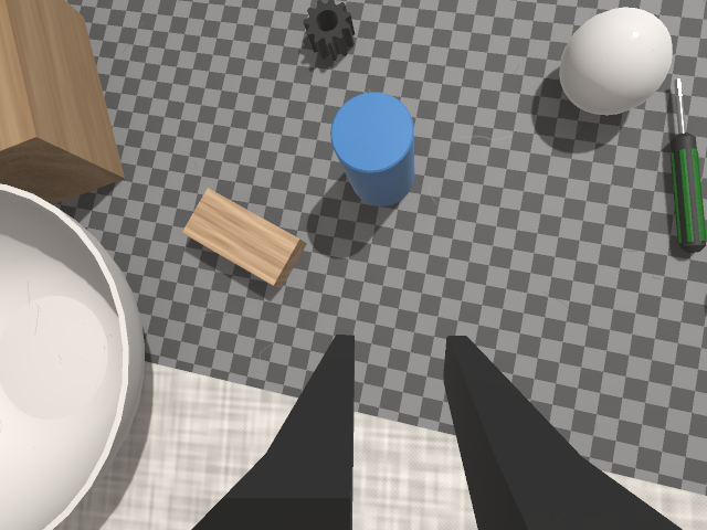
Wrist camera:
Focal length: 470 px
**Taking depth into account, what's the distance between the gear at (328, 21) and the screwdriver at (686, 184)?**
22.2 centimeters

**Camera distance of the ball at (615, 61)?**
22.4 centimeters

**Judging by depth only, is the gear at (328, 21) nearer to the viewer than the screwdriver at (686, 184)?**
no

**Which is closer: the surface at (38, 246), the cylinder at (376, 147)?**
the cylinder at (376, 147)

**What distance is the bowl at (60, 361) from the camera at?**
29.3 centimeters

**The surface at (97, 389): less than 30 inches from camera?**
yes

